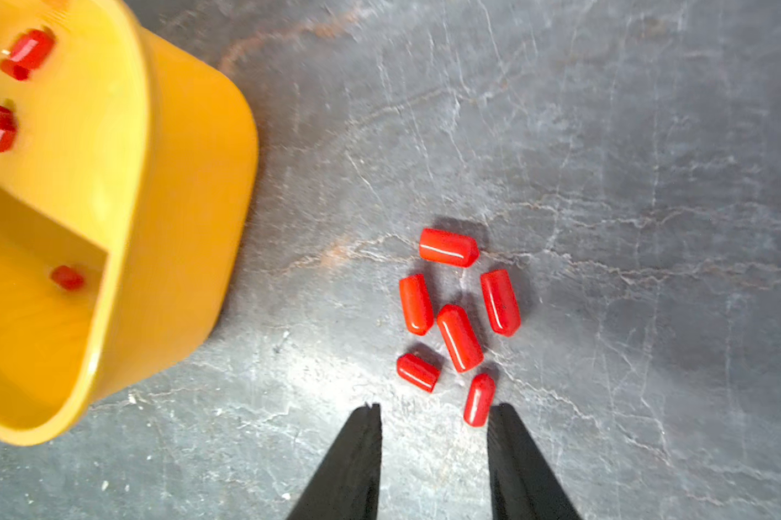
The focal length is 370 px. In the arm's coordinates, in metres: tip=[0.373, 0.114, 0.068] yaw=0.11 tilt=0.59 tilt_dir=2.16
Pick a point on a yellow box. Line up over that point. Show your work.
Yellow box: at (156, 184)
Spot straight below the gripper: (474, 370)
Gap right in the picture ≈ -0.101 m
Gap up in the picture ≈ 0.063 m
Picture right, in the arm's axes = (cos(yaw), sin(yaw)) = (cos(0.11), sin(0.11)) = (0.994, 0.110)
Picture up, in the arm's axes = (-sin(yaw), cos(yaw)) = (-0.110, 0.994)
Move = gap right · picture right + gap up · picture up = -0.101 · (0.994, 0.110) + 0.063 · (-0.110, 0.994) = (-0.107, 0.052) m
Goal = tip + move = (0.373, 0.114) + (-0.107, 0.052) = (0.266, 0.166) m
Length of the move = √((-0.107)² + 0.052²) = 0.119 m
Lined up to begin with (within 0.02 m)? 0.119 ≥ 0.02, so no
